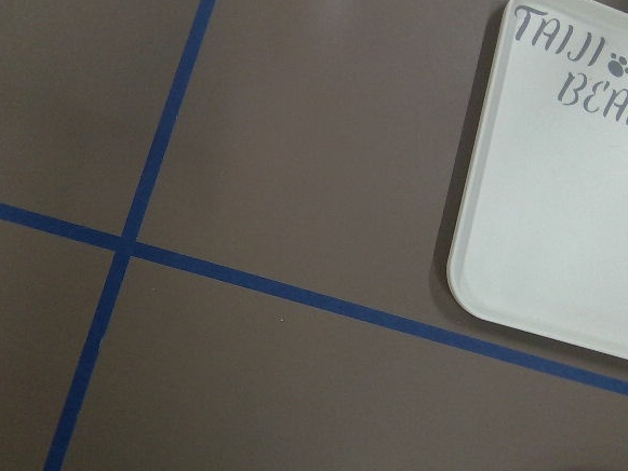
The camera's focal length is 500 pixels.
Operator: If I'm looking through this camera, how far away is point (236,295)?
(a) 727 mm
(b) 338 mm
Robot: b
Operator: How much distance lies between point (221,167) and point (478,268), point to point?
(a) 41 mm
(b) 90 mm
(c) 19 mm
(d) 197 mm
Robot: d
Operator: What is the depth value of point (121,442)?
(a) 314 mm
(b) 50 mm
(c) 92 mm
(d) 170 mm
Robot: a
Operator: From the camera, how far is point (258,359)?
(a) 335 mm
(b) 197 mm
Robot: a
Operator: How far away does point (240,246) sit from the point where this was shot?
(a) 342 mm
(b) 645 mm
Robot: a
